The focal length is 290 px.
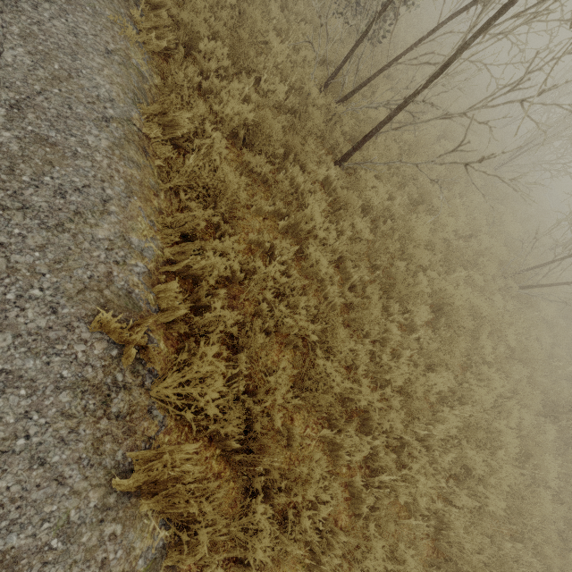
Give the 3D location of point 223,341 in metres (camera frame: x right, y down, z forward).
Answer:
(-0.74, 0.66, 3.39)

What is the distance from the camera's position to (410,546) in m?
3.71

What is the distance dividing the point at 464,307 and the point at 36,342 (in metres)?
7.29

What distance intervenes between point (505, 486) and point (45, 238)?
6.88 m

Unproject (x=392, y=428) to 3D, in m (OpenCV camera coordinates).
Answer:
(1.53, 2.04, 4.10)

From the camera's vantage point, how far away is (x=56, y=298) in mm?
2158

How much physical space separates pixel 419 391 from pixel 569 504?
542cm

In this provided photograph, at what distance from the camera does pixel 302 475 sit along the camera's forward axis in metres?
2.89

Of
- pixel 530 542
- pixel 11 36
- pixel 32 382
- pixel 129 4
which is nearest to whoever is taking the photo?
pixel 32 382

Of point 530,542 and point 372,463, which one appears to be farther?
point 530,542

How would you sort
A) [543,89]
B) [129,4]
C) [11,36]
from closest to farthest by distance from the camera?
[11,36]
[129,4]
[543,89]

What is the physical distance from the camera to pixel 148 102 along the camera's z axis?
3627 millimetres

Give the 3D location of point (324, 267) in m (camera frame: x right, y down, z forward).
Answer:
(0.57, -0.27, 4.20)

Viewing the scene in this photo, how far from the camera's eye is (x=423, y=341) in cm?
538

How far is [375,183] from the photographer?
6.02m

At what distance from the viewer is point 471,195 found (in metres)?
9.59

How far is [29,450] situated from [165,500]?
959mm

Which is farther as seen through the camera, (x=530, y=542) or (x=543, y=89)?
(x=530, y=542)

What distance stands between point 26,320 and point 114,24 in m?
3.67

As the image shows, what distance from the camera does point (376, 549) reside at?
3.04 metres

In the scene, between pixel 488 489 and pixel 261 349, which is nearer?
pixel 261 349

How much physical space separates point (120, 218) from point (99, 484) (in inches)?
84.1

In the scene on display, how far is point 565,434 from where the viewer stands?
7.07 m
